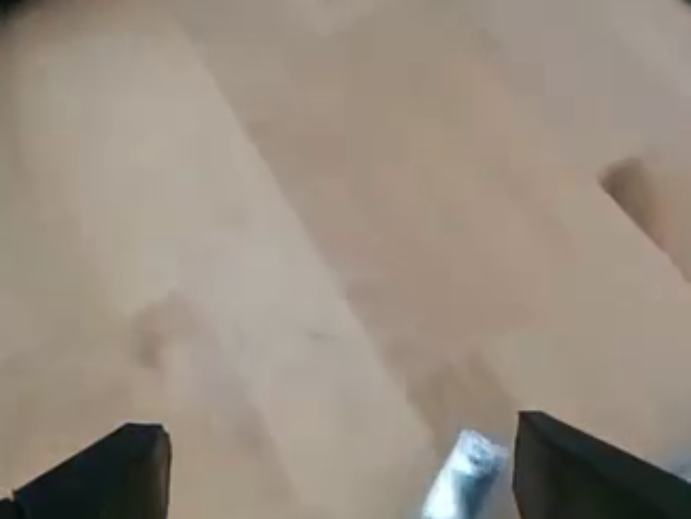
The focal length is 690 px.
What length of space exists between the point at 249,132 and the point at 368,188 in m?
0.059

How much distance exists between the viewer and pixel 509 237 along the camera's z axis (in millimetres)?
244

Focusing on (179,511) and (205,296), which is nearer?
(179,511)

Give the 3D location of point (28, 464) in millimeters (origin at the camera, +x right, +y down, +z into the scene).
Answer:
(-113, 73, 231)

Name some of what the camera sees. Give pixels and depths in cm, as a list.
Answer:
- desk (226, 245): 26.2 cm

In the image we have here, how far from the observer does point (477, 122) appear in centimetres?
26.9

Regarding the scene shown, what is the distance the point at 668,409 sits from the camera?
207 mm

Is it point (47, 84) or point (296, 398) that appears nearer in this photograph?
point (296, 398)

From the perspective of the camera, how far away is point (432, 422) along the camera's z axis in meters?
0.217

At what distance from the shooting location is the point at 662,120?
0.255 metres

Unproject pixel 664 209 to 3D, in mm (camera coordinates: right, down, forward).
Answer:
(104, -16, 239)

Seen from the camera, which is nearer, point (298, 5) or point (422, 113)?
point (422, 113)

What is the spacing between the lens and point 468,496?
7.97 inches

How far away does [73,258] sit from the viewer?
0.272 m

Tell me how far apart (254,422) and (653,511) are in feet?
0.548

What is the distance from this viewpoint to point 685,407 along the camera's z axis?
20.7 centimetres

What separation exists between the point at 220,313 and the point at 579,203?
0.429 ft

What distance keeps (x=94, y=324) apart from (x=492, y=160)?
0.526 feet
